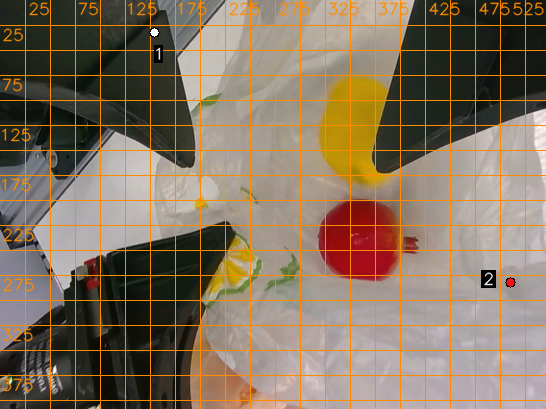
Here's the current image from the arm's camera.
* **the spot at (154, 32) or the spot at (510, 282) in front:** the spot at (154, 32)
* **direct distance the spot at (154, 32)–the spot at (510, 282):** 33.6 centimetres
